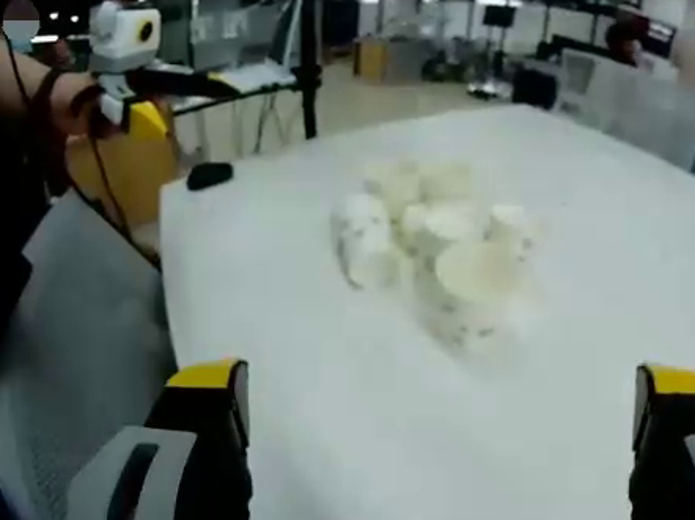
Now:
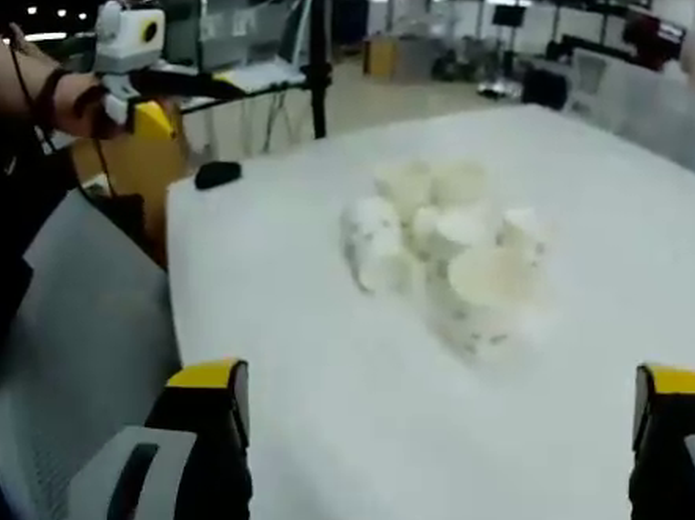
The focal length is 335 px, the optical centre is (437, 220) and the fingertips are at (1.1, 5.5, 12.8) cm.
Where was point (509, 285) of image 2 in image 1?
[496, 280]
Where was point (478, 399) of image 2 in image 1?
[468, 392]
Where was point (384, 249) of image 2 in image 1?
[374, 245]
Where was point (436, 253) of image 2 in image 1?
[424, 249]
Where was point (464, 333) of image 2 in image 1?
[452, 327]
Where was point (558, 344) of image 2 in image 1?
[548, 339]
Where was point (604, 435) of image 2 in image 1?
[601, 433]
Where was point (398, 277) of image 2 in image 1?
[387, 272]
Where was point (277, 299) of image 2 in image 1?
[270, 296]
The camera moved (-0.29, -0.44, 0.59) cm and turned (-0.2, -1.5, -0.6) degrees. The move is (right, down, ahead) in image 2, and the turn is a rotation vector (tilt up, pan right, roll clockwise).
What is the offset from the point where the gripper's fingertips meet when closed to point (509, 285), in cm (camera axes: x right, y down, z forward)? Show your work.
Same point in image 1: (496, 280)
Lens distortion: small
With the camera's turn undone = (496, 280) rotated by (0.2, 1.5, 0.6) degrees = (504, 280)
Parallax in x = 504 - 509 = -5 px, too small to triangulate
Estimated depth ≈ 25.2 cm
Right of the camera ≈ 5.6 cm
Down from the camera ≈ 5.1 cm
From the fingertips = (right, down, depth) - fingertips = (5.6, 5.1, 25.2) - (1.1, 5.5, 12.8) = (4.5, -0.4, 12.4) cm
Would closing now pinch that exact spot? no
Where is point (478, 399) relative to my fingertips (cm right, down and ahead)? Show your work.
Same point in image 1: (468, 392)
Lens distortion: too large to triangulate
Estimated depth ≈ 24.9 cm
Right of the camera ≈ 3.4 cm
Down from the camera ≈ 14.9 cm
From the fingertips = (right, down, depth) - fingertips = (3.4, 14.9, 24.9) - (1.1, 5.5, 12.8) = (2.3, 9.4, 12.1) cm
Would closing now pinch that exact spot? no
